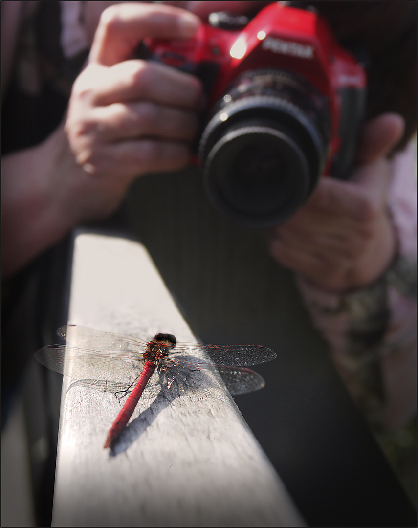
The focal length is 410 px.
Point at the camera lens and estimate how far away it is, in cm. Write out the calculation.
Position in the image: (264, 147)
Opposite edges: (242, 224), (286, 73)
Apparent size = √((286 - 242)² + (224 - 73)²) = 157 px
Physical size ≈ 7.5 cm
Depth = focal length × physical size / apparent size = 410 × 7.5 / 157 = 19.6 cm
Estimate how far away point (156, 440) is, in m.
0.12
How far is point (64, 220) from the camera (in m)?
0.25
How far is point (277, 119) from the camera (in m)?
0.19
